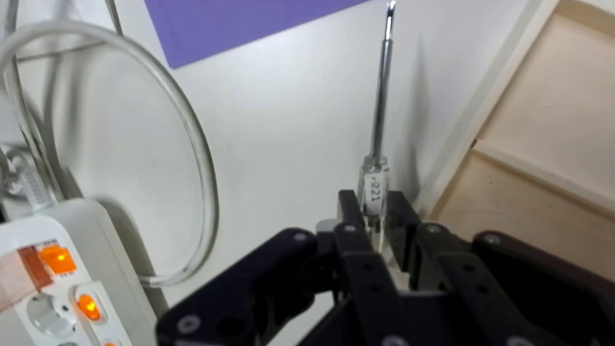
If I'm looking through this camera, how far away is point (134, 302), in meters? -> Looks like 0.278 meters.
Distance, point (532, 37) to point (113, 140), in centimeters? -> That's roughly 28.8 centimeters.
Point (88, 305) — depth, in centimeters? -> It's about 26.1 centimeters away.
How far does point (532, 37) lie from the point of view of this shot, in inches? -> Around 7.9 inches.
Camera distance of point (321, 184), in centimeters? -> Somewhere near 24.9 centimeters.
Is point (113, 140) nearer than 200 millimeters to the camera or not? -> No.
